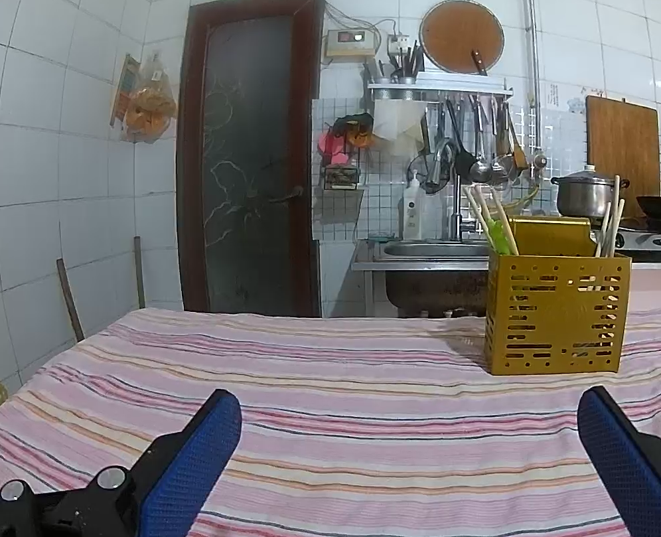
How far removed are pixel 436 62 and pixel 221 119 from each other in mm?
962

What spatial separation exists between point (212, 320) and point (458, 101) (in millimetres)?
1379

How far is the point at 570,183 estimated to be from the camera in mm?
1253

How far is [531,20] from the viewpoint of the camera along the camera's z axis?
57.26 inches

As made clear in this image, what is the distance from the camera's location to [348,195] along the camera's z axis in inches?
66.25

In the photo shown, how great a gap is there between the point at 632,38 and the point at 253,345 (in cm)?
220.4

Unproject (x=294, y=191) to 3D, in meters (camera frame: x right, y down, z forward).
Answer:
(-0.158, -0.323, 1.717)

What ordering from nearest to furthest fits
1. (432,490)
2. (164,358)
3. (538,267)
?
(432,490), (538,267), (164,358)

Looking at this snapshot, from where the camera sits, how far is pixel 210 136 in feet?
5.678

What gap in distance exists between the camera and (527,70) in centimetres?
150.8

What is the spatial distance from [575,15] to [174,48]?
1913mm

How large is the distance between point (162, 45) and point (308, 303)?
4.718 ft

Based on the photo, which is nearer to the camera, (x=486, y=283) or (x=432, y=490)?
(x=432, y=490)

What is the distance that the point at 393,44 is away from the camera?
1.531 metres

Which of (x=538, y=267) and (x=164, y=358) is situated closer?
(x=538, y=267)

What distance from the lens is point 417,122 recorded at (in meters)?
1.498

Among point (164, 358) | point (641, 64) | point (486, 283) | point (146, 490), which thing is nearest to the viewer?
point (146, 490)

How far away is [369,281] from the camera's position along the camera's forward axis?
1.156 metres

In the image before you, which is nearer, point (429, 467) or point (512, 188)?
point (429, 467)

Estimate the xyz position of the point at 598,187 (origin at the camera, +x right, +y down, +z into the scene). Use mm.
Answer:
(910, -292, 1178)

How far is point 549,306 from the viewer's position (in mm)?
374

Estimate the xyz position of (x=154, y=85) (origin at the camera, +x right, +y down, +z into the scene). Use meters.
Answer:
(-0.808, -0.791, 1.565)

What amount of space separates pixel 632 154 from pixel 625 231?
0.669 m
